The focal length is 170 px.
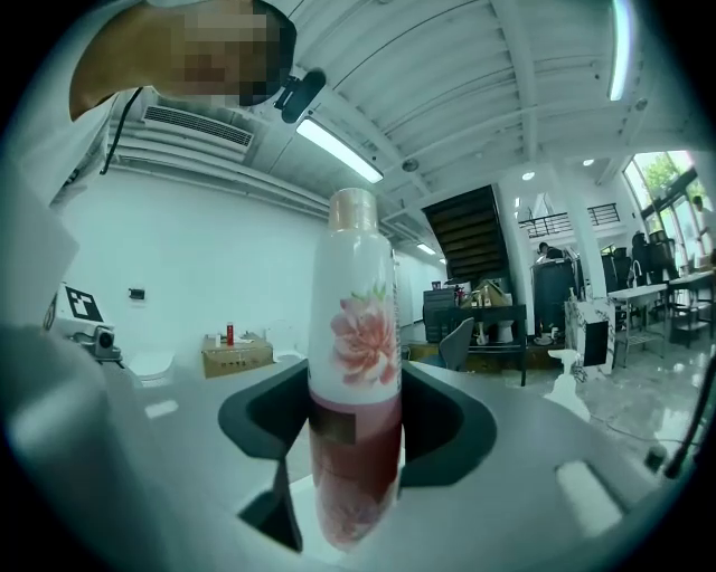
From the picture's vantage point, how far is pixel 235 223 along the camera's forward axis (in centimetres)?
187.8

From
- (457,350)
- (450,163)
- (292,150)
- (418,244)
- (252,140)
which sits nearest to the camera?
(457,350)

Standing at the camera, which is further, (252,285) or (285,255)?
(285,255)

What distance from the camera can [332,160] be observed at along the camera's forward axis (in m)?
2.01

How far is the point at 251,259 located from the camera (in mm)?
2002

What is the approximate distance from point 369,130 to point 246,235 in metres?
1.98

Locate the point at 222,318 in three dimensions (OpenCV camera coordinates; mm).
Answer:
(-1652, 470, 1651)

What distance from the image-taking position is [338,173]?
2.28 metres

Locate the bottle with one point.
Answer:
(356,370)

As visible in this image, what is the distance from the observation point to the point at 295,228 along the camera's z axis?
255.0cm

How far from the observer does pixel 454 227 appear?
3.08 meters

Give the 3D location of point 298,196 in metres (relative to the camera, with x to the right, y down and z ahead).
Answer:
(-0.909, -1.218, 2.223)

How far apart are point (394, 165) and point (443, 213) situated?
1.68 m

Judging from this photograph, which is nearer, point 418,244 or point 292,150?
point 292,150

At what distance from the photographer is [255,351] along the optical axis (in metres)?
1.22

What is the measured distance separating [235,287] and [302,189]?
159.5cm

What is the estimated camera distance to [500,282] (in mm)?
2524

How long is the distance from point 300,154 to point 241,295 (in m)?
1.97
